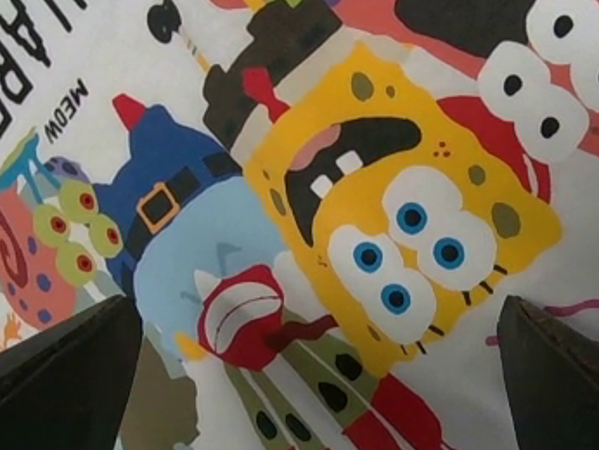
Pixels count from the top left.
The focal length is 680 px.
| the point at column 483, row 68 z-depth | 5.1in |
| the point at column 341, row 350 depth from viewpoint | 6.3in |
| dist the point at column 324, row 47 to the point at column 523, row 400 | 3.3in |
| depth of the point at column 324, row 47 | 5.7in |
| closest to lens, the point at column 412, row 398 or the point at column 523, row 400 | the point at column 523, row 400 |
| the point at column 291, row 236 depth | 6.3in |
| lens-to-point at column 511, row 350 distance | 5.4in |
